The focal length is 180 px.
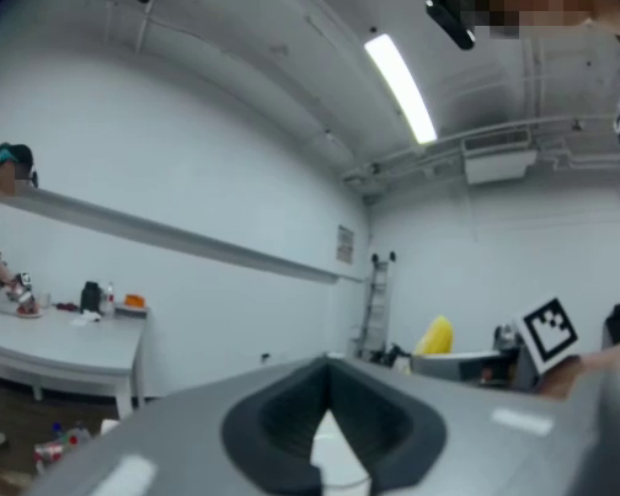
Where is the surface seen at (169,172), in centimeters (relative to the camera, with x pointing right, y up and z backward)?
(-114.6, 62.8, -130.2)

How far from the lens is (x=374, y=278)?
2.99 m

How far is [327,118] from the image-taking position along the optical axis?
209.2 centimetres

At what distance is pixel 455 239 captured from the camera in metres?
2.25

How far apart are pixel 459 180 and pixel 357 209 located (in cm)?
178.4

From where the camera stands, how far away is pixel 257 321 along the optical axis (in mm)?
1791

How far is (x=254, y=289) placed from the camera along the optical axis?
1.82m

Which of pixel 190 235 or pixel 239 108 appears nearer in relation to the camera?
pixel 190 235

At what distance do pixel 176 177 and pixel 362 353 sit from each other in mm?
3255

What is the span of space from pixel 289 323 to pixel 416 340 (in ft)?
6.05

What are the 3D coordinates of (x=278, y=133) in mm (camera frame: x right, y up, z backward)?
(-399, 1411, -2131)

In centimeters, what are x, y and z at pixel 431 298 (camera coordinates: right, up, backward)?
(173.9, -70.4, -228.2)

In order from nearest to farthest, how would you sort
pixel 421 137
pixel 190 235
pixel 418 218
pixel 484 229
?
pixel 190 235, pixel 421 137, pixel 484 229, pixel 418 218

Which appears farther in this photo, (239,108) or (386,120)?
(386,120)

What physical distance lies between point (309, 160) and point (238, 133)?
3.342 ft

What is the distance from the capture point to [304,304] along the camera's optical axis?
2.25 m

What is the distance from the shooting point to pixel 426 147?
7.200 ft

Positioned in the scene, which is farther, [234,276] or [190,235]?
[234,276]

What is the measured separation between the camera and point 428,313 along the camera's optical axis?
2241mm

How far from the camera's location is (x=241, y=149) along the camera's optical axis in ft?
5.84

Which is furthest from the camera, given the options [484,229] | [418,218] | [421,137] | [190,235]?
[418,218]

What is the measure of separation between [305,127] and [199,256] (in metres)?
1.92

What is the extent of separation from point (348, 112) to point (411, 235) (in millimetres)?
2030
